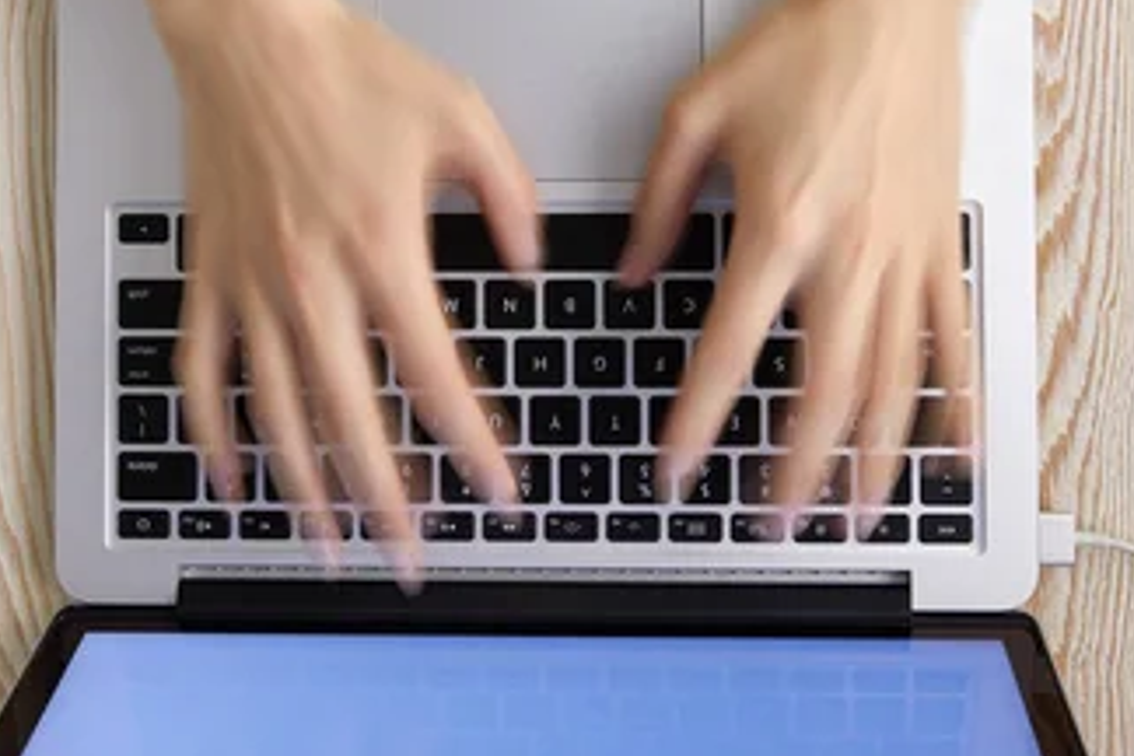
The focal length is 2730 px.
The real-world distance between the laptop hinge seen at <537, 607> and the laptop trackpad seen at <558, 40> is approximately 7.2 inches.
Looking at the laptop keyboard and the laptop hinge, the one that is larger in reality is the laptop keyboard.
Measured from the camera, the laptop trackpad is 34.9 inches away.
As the crow flies, the laptop keyboard seen at <544, 407> to the silver laptop seen at <554, 323> is 1.1 inches.
The laptop keyboard has a depth from the camera of 34.5 inches.
